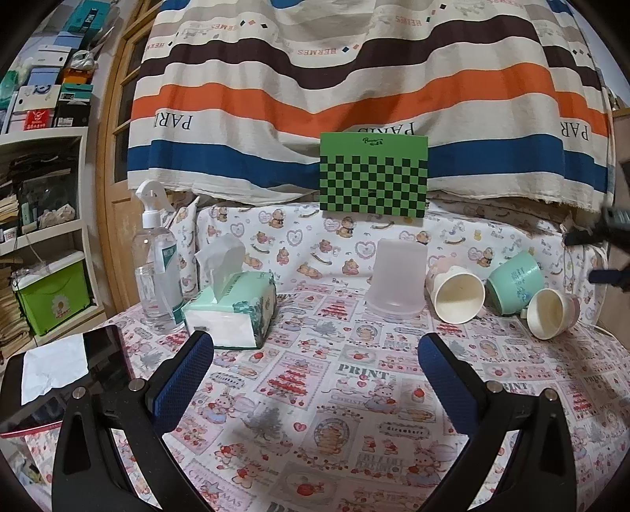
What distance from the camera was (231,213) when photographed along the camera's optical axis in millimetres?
480

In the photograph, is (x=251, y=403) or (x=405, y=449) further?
(x=251, y=403)

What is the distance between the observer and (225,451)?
0.438 feet

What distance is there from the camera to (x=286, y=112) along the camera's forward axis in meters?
0.42

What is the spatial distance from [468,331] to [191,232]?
0.56m

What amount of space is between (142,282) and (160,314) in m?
0.05

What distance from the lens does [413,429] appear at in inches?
6.16

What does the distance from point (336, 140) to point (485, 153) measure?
0.28 meters

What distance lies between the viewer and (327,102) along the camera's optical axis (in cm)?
41.4

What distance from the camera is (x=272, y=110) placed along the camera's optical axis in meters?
0.40

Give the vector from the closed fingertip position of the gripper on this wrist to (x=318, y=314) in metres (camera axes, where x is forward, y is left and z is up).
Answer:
(0.225, -0.007, -0.042)

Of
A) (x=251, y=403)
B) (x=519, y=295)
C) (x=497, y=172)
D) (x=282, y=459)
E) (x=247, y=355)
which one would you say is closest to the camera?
(x=282, y=459)

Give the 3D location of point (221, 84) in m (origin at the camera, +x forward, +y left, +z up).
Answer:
(0.383, 0.195, 0.377)

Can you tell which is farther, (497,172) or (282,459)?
(497,172)

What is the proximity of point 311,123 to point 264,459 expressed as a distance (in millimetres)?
534

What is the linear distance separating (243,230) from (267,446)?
411 mm

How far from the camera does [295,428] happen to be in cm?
16.4

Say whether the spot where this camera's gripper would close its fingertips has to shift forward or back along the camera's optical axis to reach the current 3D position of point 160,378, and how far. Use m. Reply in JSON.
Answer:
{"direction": "back", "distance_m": 0.064}

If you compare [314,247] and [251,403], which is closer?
[251,403]

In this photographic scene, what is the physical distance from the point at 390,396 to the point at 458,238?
29.8 centimetres

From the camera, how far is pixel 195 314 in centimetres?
25.9

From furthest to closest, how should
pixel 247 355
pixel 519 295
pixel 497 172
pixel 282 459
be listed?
pixel 497 172
pixel 519 295
pixel 247 355
pixel 282 459

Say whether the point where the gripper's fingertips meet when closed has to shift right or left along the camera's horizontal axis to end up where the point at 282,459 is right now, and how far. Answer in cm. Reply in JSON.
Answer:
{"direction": "left", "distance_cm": 2.3}

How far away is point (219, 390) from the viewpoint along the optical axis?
0.653 ft

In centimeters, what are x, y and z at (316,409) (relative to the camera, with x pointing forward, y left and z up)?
(18.6, -0.2, -12.9)

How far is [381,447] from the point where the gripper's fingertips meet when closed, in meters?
0.12

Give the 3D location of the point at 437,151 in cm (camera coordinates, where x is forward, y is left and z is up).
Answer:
(39.6, -24.4, 22.0)
